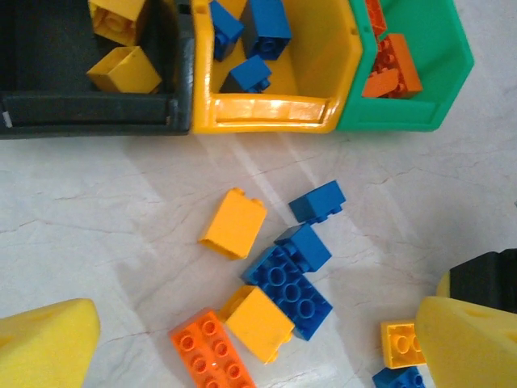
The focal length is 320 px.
right or left: where does the orange brick at x=202, y=343 have to go to get to the yellow bin at x=311, y=80?
=> right
what's the camera-frame offset from the orange brick at x=202, y=343 to the yellow brick at x=254, y=318 (left/right, up/down, forward/back)?
=> right by 3.3 centimetres, then up by 1.5 centimetres, then forward by 0.2 centimetres
Is the yellow brick at x=254, y=318 too big across to fit between gripper fingers set to 2 centimetres?
=> yes
What is the camera-frame offset (left/right, up/down, forward/back) of the large blue brick at x=266, y=36 relative to the orange brick at x=202, y=343?
=> right by 4.4 centimetres, then up by 22.6 centimetres, then forward by 5.7 centimetres
Does the yellow bin at x=311, y=80 need to move down or up in the image so that it reaches the yellow brick at x=254, y=318?
=> down
